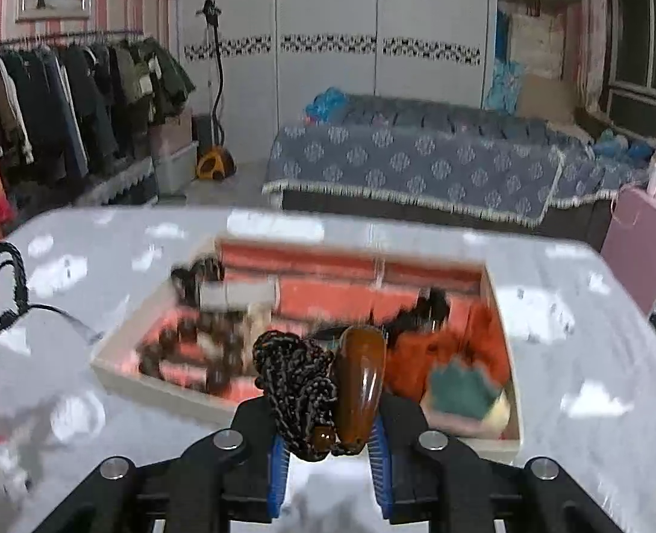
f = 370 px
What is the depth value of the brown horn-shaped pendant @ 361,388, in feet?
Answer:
0.3
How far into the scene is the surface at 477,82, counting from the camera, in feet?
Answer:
9.7
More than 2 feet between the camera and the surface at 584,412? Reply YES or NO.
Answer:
NO
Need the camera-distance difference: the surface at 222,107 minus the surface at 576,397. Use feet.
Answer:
10.2
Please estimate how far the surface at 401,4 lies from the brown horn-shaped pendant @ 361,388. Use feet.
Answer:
11.8
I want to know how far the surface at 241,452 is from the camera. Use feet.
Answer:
0.2
